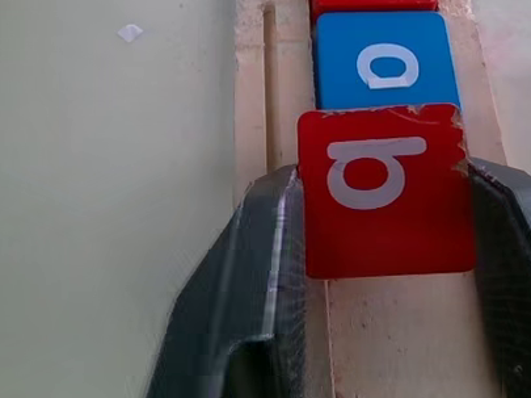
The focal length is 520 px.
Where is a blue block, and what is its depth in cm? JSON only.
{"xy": [376, 59], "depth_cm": 11.9}
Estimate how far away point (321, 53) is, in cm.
12.0
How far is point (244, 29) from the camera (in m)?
0.13
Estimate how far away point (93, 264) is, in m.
0.11
